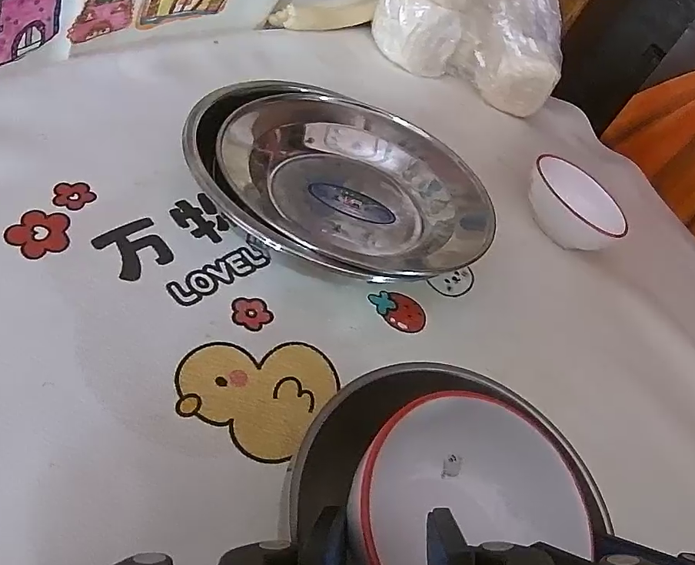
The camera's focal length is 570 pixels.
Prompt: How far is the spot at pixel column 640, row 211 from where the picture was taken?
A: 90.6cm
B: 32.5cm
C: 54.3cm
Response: C

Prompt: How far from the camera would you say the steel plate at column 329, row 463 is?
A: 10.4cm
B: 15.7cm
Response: B

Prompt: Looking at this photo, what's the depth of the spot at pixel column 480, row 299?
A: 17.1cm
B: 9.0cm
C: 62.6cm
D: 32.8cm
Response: D

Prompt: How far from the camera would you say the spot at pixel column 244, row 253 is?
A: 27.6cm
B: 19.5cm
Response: A

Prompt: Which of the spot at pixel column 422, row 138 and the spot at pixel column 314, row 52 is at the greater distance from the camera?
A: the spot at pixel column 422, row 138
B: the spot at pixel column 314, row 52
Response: B

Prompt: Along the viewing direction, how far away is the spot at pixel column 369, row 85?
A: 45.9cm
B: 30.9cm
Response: A

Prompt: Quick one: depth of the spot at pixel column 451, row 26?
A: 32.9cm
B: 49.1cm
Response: B

